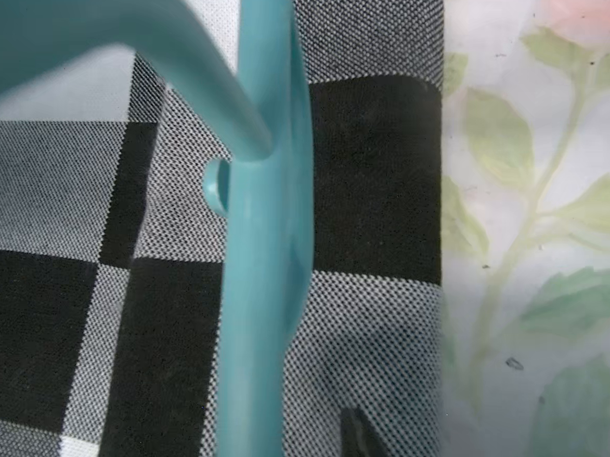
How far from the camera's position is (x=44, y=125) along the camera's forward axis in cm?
19.7

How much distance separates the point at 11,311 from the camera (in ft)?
0.568

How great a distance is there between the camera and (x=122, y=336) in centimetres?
14.3

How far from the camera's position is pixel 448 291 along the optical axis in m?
0.150

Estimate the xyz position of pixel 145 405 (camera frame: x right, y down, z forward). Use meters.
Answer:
(-0.061, 0.064, 0.133)

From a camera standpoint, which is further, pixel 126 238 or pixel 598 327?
pixel 126 238

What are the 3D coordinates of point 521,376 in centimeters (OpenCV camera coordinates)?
(8.2, 5.3, 13.8)

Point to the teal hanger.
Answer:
(250, 333)

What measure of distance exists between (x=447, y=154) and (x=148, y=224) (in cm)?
13.7

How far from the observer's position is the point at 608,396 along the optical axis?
0.133 meters

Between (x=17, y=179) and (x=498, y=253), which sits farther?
(x=17, y=179)

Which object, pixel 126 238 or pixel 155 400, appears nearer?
pixel 155 400

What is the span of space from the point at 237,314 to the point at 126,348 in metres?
0.109

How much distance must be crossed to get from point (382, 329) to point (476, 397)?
5.0cm

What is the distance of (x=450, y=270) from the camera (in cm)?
15.1

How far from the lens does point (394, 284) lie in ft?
0.422

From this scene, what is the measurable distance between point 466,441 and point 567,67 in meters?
0.157

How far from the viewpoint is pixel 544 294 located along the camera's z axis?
0.144 metres
